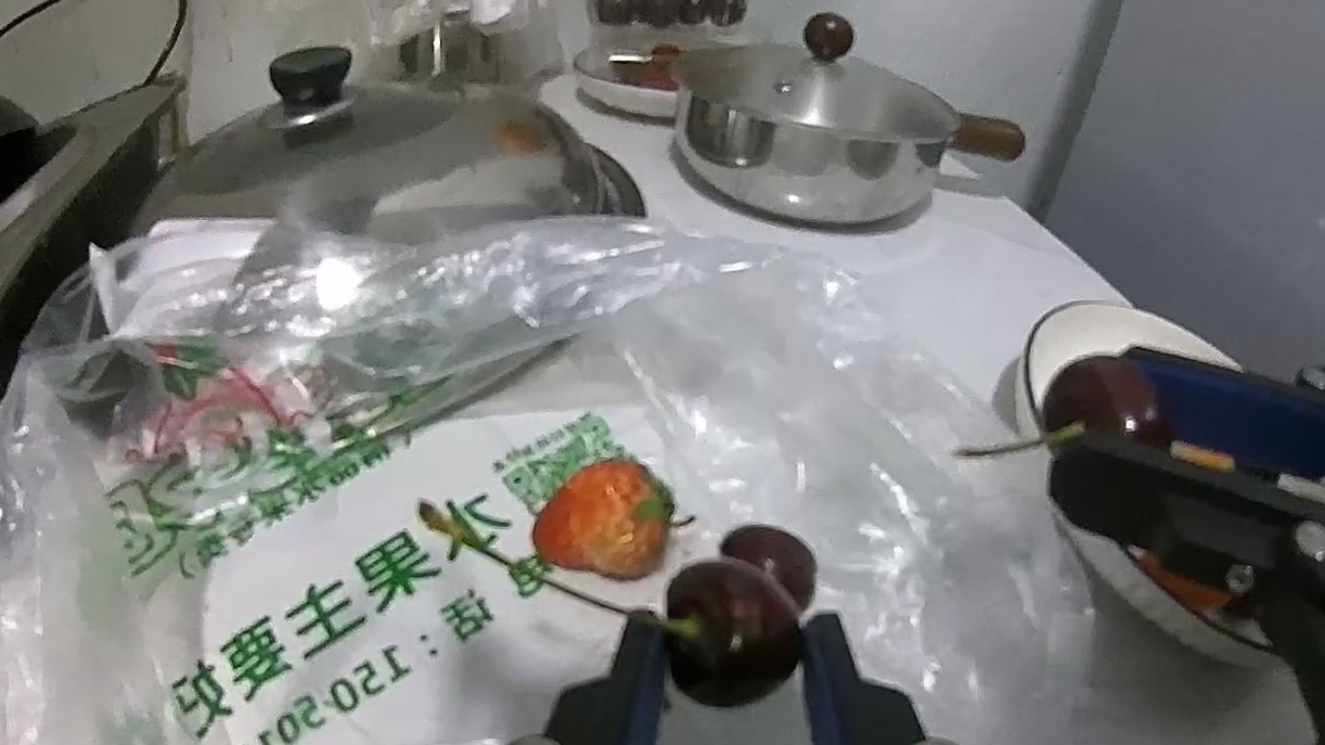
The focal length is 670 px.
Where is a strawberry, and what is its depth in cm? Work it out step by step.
Position in the image: (609, 517)
Endpoints: (545, 503), (669, 528)
Size in the image = √((669 - 545)² + (528 - 503)²) = 126 px
Real size ≈ 3.4 cm
Depth = focal length × real size / size in the image = 670 × 3.4 / 126 = 18.1 cm
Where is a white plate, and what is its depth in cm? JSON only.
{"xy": [1091, 326], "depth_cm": 26.5}
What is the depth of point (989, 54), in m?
0.61
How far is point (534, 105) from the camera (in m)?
0.30
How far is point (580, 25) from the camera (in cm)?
47.0
